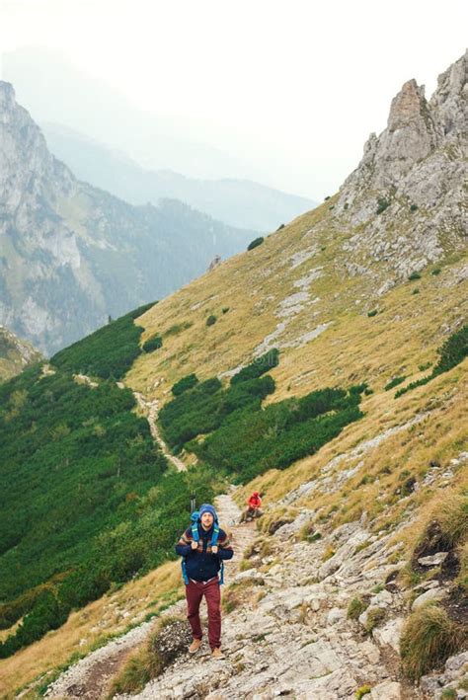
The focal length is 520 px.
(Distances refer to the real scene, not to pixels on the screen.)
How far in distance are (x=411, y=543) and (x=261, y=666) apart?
4.04 meters

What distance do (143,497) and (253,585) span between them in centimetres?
2030

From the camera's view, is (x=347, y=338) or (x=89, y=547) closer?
(x=89, y=547)

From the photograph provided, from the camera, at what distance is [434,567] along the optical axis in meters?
9.79

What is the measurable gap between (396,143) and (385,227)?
12.3 m

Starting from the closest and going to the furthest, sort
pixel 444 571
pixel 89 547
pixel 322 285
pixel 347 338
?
pixel 444 571
pixel 89 547
pixel 347 338
pixel 322 285

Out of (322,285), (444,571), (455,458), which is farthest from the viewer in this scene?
(322,285)

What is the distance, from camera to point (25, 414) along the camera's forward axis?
216 feet

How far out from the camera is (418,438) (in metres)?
17.5

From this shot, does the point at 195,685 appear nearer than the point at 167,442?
Yes

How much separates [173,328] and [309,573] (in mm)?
58466

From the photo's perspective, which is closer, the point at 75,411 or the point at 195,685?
the point at 195,685

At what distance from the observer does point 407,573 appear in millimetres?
10094

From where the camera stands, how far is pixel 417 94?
6372 centimetres

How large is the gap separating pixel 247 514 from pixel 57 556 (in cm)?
1534

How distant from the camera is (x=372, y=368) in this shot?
34.7 m

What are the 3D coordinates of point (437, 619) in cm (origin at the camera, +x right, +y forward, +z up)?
(308, 790, -407)

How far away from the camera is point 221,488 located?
2914 centimetres

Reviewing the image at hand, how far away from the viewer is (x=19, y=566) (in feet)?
110

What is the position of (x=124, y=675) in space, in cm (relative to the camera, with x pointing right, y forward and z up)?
(-241, 1157, -720)

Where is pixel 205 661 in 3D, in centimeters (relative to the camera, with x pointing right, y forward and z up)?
(-58, 1081, -645)

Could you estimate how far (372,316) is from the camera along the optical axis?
4588 centimetres

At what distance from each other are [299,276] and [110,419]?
27.4 metres
